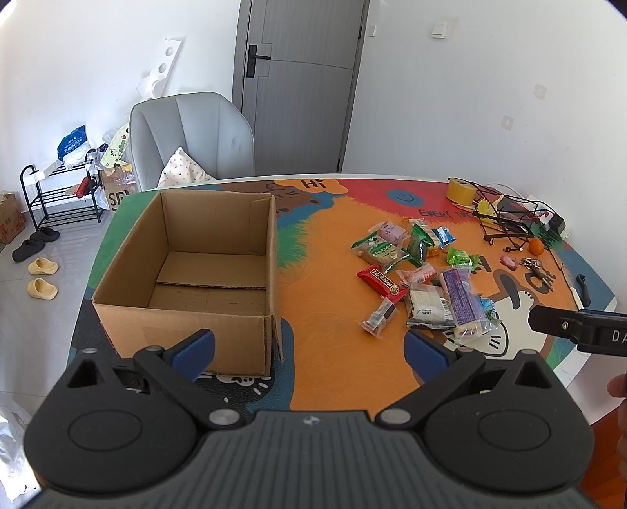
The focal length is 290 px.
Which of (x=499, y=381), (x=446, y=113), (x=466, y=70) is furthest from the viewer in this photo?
(x=446, y=113)

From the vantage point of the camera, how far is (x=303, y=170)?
7.116ft

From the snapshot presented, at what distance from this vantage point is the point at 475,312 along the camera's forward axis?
1.079ft

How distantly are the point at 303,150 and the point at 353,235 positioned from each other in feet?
5.779

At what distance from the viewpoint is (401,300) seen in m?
0.378

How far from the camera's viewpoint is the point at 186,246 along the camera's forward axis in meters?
0.384

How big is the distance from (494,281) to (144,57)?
2069mm

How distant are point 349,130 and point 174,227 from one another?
1977mm

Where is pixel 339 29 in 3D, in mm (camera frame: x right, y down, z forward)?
(202, -1599, 1520)

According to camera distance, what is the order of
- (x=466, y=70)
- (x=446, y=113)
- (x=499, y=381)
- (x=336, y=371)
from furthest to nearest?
(x=446, y=113), (x=466, y=70), (x=336, y=371), (x=499, y=381)

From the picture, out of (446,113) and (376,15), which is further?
(376,15)

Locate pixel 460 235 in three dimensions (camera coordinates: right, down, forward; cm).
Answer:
(31.5, -5.7, 55.3)

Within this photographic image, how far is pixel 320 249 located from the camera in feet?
1.480

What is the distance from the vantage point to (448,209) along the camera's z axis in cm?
65.0

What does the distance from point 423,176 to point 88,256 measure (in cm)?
195.0

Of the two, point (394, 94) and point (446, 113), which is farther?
point (394, 94)

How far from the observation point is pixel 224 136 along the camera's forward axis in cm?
95.0

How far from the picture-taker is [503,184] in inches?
35.48

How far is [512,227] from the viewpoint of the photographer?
628mm

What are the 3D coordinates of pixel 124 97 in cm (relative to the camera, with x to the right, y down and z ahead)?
(-120.4, -107.2, 138.2)

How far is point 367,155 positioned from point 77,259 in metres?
1.985

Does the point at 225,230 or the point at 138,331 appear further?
the point at 225,230

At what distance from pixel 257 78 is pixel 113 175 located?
1096 millimetres
